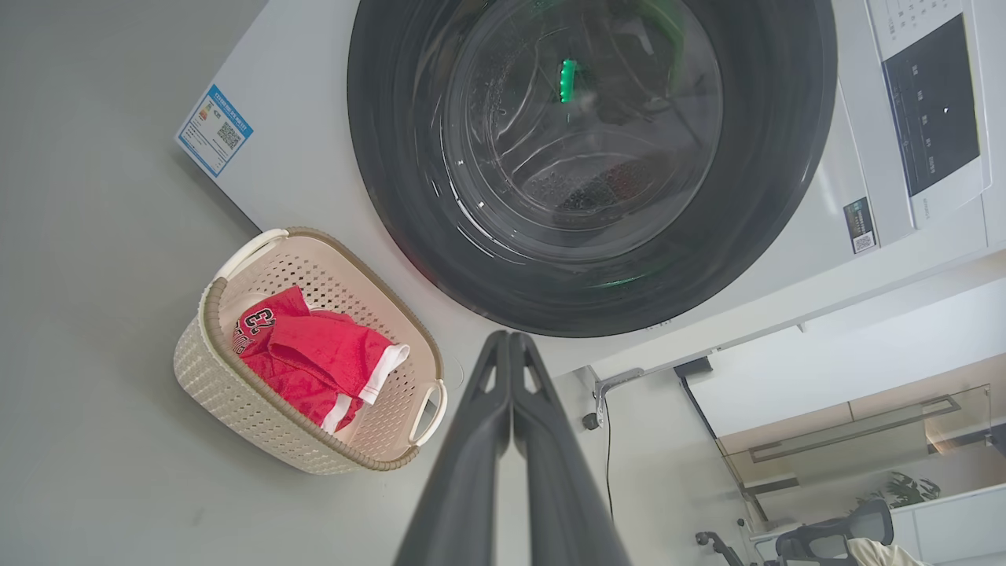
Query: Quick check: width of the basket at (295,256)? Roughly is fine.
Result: Approximately 11 inches.
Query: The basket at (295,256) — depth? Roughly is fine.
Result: Approximately 18 inches.
